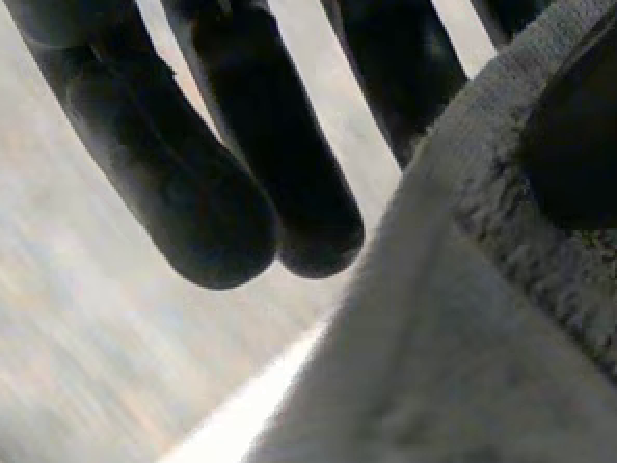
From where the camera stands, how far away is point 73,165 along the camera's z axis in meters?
0.592

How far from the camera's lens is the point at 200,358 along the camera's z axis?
2.091 ft

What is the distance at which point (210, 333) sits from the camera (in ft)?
2.080

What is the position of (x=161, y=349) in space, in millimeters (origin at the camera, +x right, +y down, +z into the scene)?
(-108, 89, 633)

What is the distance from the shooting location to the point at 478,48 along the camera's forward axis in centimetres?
60.3

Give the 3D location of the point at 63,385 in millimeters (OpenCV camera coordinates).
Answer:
(-177, 114, 630)

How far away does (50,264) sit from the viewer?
60.7cm

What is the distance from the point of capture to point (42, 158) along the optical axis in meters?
0.589

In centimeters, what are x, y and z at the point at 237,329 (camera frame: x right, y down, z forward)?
(-5.2, 7.5, 63.5)

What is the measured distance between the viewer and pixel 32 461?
641 mm

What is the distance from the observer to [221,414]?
64.9 cm

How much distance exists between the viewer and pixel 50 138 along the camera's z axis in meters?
0.586
